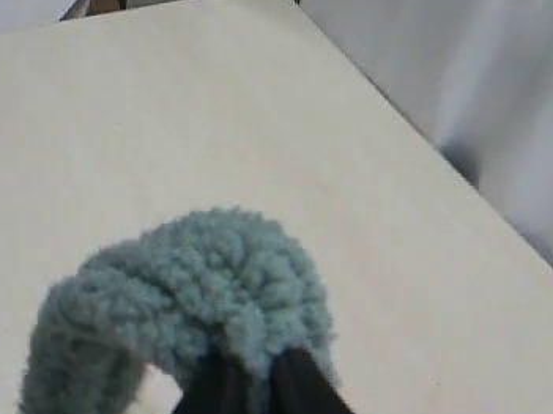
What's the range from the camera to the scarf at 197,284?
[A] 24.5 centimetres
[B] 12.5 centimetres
[B] 12.5 centimetres
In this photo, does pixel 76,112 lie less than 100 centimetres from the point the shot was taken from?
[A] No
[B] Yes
[B] Yes
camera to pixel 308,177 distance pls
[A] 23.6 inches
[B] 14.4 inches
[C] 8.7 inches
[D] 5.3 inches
[A] 23.6 inches
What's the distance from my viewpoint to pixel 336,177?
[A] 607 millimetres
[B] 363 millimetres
[A] 607 millimetres
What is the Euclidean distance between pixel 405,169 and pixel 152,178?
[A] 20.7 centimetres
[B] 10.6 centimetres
[A] 20.7 centimetres
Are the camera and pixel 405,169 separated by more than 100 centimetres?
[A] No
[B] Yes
[A] No
